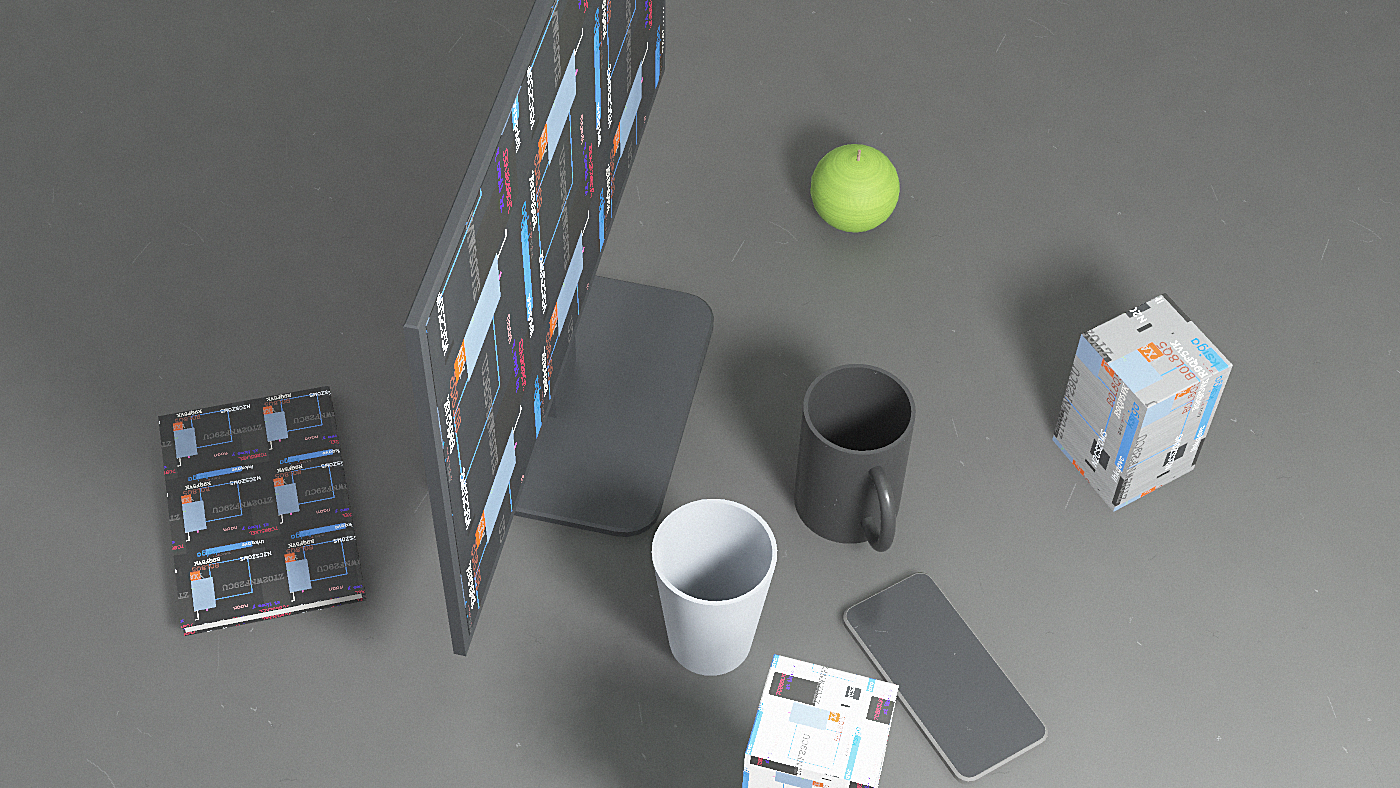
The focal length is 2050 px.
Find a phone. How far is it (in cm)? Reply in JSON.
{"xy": [945, 678], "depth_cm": 135.4}
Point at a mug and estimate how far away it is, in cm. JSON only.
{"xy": [853, 479], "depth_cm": 136.2}
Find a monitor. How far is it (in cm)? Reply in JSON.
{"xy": [532, 304], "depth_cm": 126.6}
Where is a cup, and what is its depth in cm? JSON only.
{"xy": [713, 569], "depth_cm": 136.1}
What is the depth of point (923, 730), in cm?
133.3
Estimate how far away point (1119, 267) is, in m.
1.581
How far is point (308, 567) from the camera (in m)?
1.392
